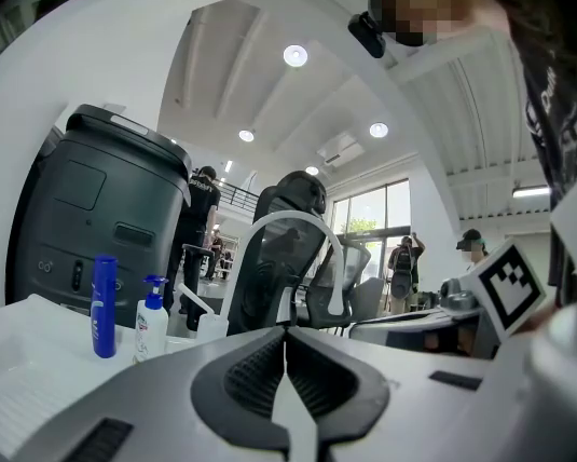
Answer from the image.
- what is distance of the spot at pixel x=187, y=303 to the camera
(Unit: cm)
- 62.3cm.
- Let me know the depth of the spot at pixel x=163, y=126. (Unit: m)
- 4.128m.
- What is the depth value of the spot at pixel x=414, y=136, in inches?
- 56.8in.
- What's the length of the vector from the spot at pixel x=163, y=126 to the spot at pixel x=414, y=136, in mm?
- 6536mm.
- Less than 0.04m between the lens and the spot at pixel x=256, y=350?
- No.
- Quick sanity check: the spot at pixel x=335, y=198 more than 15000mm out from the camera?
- No.
